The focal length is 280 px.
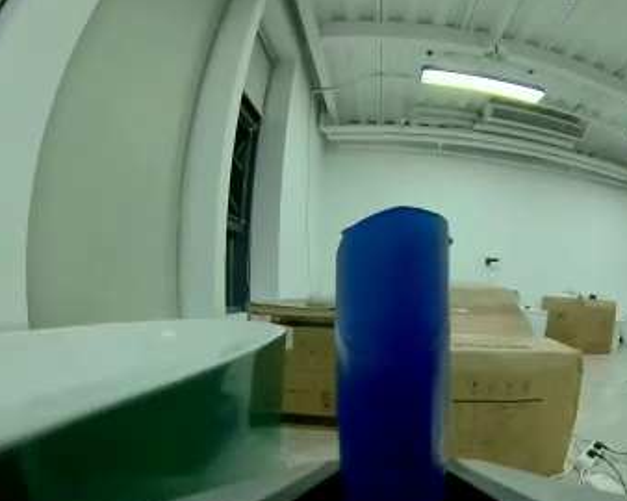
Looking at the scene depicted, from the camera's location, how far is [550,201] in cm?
291.6

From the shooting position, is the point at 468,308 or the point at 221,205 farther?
the point at 221,205

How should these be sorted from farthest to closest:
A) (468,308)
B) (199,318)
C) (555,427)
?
(199,318) > (468,308) > (555,427)

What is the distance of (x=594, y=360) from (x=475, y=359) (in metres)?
2.505

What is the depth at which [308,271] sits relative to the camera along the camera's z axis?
9.273ft

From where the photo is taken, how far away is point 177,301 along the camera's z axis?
1282 mm

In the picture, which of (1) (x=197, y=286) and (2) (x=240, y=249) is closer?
(1) (x=197, y=286)

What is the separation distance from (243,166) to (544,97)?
9.984 feet

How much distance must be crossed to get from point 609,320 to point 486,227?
1.818 meters

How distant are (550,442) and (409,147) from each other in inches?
138.69

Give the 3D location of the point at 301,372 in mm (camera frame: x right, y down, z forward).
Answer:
(-62, 472, 1047)

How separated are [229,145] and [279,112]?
104.4 cm

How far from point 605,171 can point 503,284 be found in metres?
2.155

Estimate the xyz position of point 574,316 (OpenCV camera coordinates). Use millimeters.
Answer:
(2740, 555, 2111)

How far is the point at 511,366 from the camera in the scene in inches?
22.17

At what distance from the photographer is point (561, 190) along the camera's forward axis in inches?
114.19

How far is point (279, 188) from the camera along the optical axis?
85.03 inches

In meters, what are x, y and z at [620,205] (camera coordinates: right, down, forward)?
(4.251, -1.005, 2.637)

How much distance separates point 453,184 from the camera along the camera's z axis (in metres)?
3.253

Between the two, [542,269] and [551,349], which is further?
[542,269]

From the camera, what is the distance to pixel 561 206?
2865 mm

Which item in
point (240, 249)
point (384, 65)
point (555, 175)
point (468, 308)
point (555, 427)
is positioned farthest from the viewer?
point (555, 175)

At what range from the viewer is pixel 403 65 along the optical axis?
256.1cm
